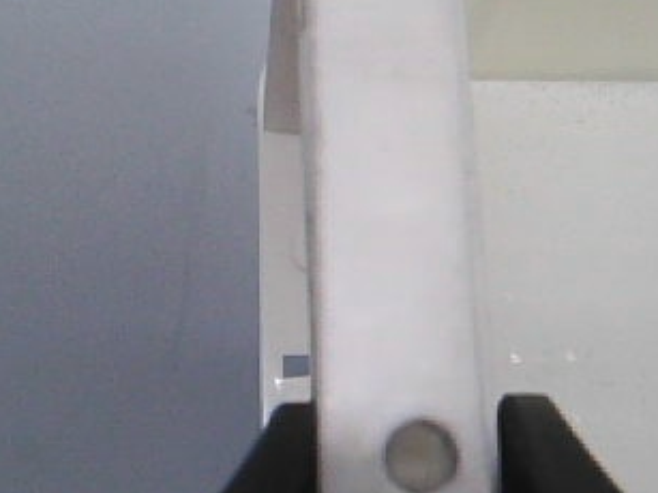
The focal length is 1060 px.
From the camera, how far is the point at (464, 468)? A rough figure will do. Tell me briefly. 4 inches, roughly.
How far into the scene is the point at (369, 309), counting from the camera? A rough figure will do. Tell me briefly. About 4 inches from the camera.
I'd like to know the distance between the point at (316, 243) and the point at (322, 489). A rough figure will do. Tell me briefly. Around 1 inch.
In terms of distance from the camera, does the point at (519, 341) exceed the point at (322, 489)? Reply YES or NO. YES
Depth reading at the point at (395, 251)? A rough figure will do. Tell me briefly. Roughly 4 inches from the viewpoint.
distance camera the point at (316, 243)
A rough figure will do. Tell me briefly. 4 inches or so.
